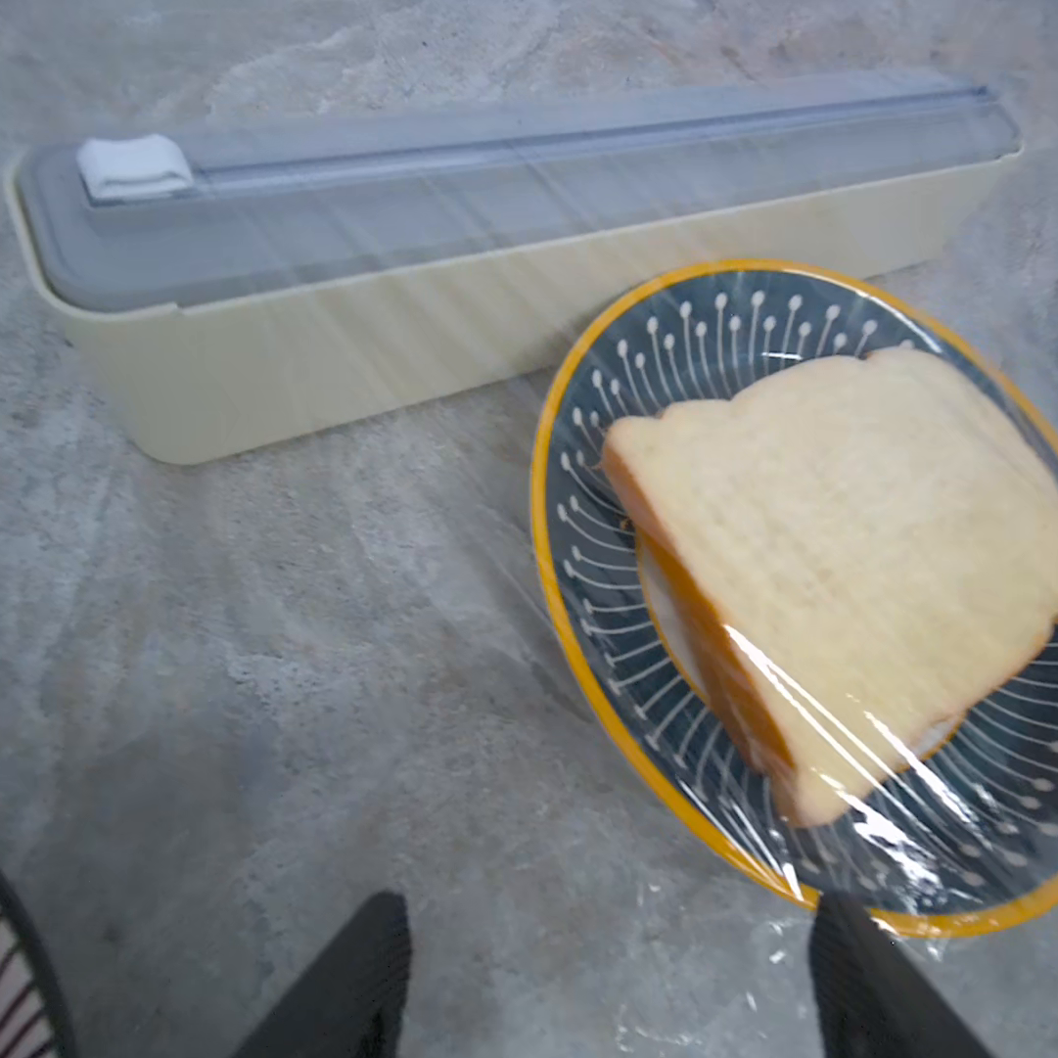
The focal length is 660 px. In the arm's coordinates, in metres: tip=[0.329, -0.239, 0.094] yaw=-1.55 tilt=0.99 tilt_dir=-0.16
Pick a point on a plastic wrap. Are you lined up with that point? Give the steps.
Plastic wrap: at (898, 819)
Where the gripper would land if lowered straight down: (528, 917)
Gap right in the picture ≈ 0.088 m
Gap up in the picture ≈ 0.020 m
Picture right, in the arm's axes = (cos(yaw), sin(yaw)) = (cos(-1.55), sin(-1.55)) = (0.021, -1.000)
Picture up, in the arm's axes = (-sin(yaw), cos(yaw)) = (1.000, 0.021)
Move = gap right × picture right + gap up × picture up = 0.088 × (0.021, -1.000) + 0.020 × (1.000, 0.021) = (0.022, -0.088) m
Target = tip + move = (0.329, -0.239) + (0.022, -0.088) = (0.351, -0.327) m
Length of the move = √(0.022² + (-0.088)²) = 0.091 m
Lined up (within 0.02 m)? 0.091 ≥ 0.02, so no
